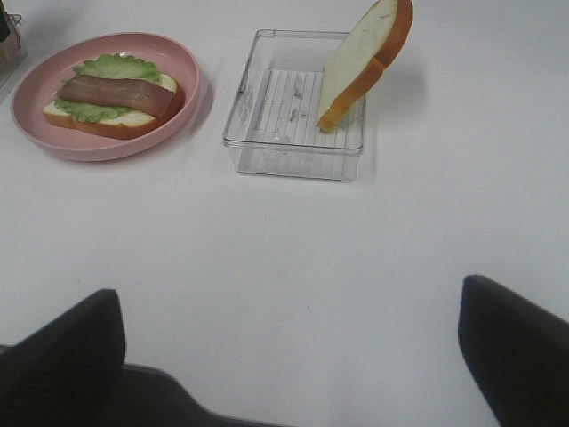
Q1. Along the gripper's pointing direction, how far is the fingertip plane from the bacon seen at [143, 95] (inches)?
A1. Roughly 15.0 inches

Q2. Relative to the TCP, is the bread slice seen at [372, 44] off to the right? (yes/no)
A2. Yes

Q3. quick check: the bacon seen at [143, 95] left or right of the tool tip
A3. Left

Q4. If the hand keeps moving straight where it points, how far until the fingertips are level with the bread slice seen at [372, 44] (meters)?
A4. Roughly 0.338 meters

